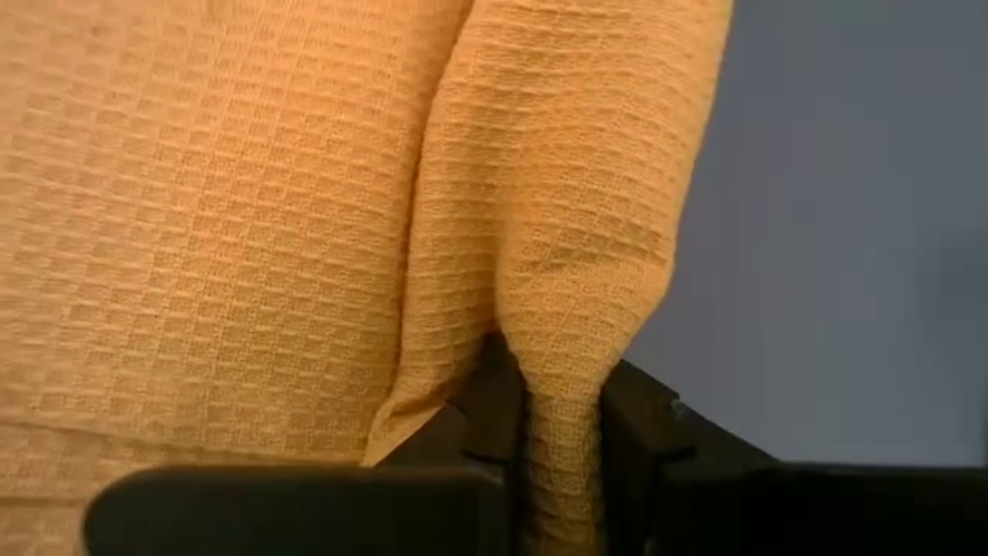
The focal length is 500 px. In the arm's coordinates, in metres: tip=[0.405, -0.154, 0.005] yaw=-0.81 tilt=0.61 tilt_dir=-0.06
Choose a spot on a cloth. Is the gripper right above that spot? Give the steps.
Cloth: pixel (587, 232)
Going straight down, the gripper lands at: (532, 368)
Gap right in the picture ≈ -0.008 m (as if seen from straight overhead; perspective puts the point's pixel right of the landing spot)
Gap up in the picture ≈ 0.026 m
Picture right, in the arm's axes = (cos(yaw), sin(yaw)) = (cos(-0.81), sin(-0.81)) = (0.689, -0.724)
Picture up, in the arm's axes = (-sin(yaw), cos(yaw)) = (0.724, 0.689)
Move = gap right × picture right + gap up × picture up = -0.008 × (0.689, -0.724) + 0.026 × (0.724, 0.689) = (0.013, 0.024) m
Goal = tip + move = (0.405, -0.154) + (0.013, 0.024) = (0.418, -0.130) m
Length of the move = √(0.013² + 0.024²) = 0.027 m
Lined up (within 0.02 m)? 0.027 ≥ 0.02, so no
